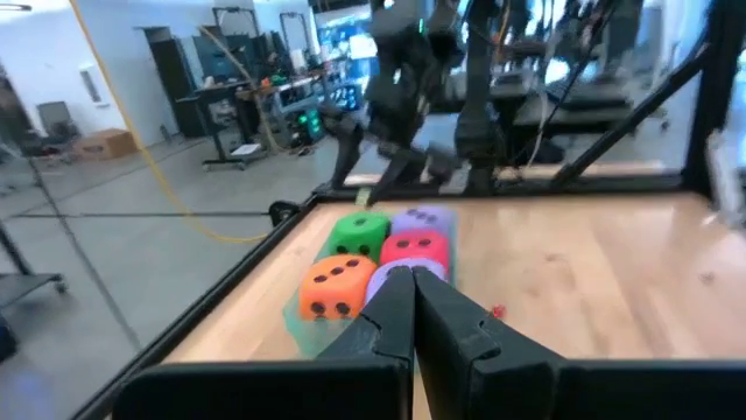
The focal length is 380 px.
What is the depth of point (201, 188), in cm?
413.2
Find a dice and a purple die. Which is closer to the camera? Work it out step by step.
Dice: at (338, 278), depth: about 41.9 cm
Purple die: at (428, 217), depth: about 53.3 cm
Compare the depths: 41.9 < 53.3
Answer: dice
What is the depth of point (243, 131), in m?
4.982
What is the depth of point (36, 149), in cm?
545.5
